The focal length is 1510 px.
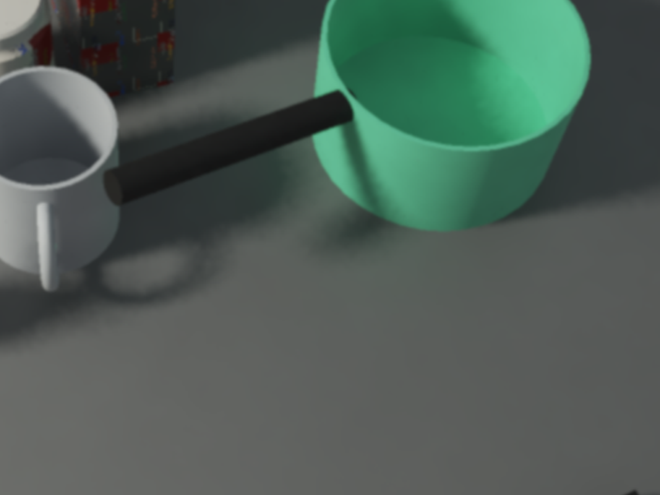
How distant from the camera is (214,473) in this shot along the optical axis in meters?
0.90

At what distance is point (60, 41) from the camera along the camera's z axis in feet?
3.48

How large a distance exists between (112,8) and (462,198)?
0.26 metres

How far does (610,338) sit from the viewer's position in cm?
98.0

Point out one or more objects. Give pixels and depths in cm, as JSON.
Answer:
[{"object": "mug", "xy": [44, 148], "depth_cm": 99.2}, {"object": "pot", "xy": [427, 78], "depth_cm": 107.0}]

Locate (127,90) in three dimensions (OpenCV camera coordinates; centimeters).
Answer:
(-14.0, -10.9, 103.7)

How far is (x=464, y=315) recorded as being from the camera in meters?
0.98

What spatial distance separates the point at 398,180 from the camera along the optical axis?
0.97 meters

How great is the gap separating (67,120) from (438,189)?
0.24 meters

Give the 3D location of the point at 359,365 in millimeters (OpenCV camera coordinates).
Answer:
(18, 74, 950)

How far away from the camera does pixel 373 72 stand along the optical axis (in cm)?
106.8

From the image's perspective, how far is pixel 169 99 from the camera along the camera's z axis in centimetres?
104.3

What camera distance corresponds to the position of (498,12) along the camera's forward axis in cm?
105.3
